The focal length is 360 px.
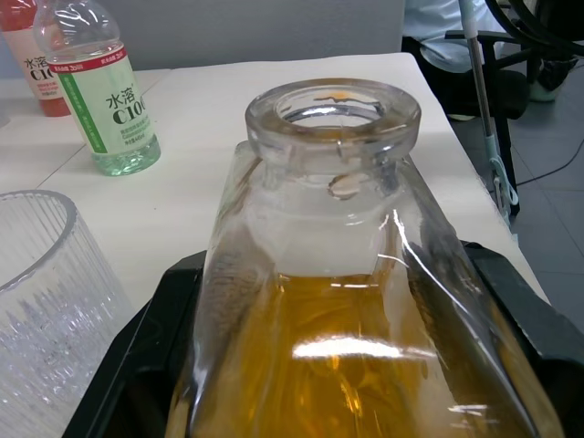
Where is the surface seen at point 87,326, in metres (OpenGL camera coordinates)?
(-0.072, -0.038, -0.127)

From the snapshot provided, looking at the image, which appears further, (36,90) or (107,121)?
(36,90)

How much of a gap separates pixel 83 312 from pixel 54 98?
0.441 metres

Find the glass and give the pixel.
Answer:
[46,301]

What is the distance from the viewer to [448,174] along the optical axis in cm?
27.7

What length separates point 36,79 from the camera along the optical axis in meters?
0.441

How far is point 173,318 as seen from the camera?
0.064 m

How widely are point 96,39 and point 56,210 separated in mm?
210

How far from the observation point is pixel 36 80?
44.1cm

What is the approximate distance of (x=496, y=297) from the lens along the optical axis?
0.065m

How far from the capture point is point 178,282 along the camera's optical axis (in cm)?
7.1

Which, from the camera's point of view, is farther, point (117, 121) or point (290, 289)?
point (117, 121)

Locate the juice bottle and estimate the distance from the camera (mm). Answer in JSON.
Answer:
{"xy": [110, 100], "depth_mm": 299}

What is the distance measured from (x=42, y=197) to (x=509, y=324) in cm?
15.8

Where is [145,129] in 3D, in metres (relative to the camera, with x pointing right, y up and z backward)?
(-0.135, 0.083, -0.334)

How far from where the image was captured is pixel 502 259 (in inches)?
2.83

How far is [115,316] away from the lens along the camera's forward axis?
0.464ft

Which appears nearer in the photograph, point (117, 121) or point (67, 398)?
point (67, 398)

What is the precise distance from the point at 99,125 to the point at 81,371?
239 millimetres
